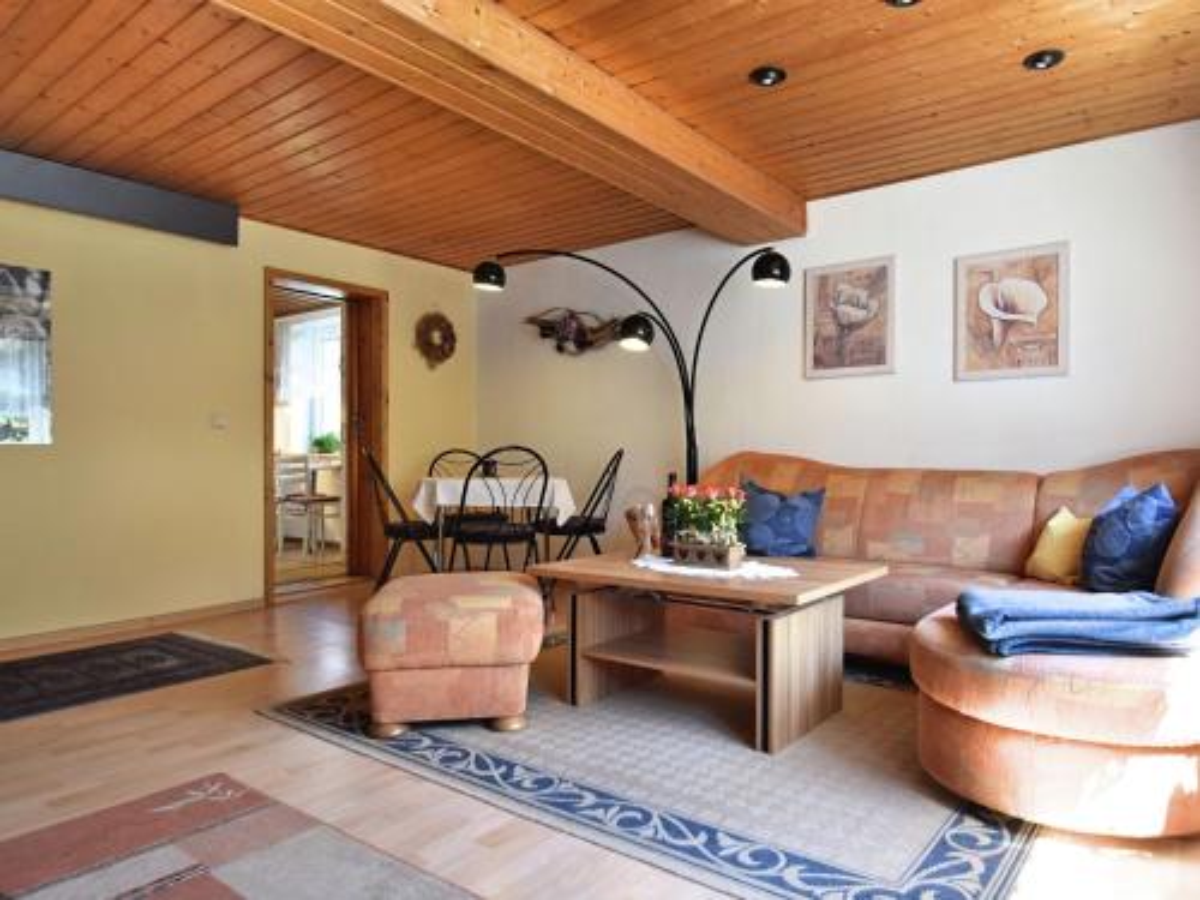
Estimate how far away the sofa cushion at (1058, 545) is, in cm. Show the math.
Opposite edges: (1067, 506), (1048, 582)
Real size ~ 32.2 cm
Size in the image = sqrt((1067 - 1048)**2 + (582 - 506)**2) = 78 px
Focal length ~ 780 px
Distance from the camera = focal length * real size / size in the image = 780 * 32.2 / 78 = 322.0 cm
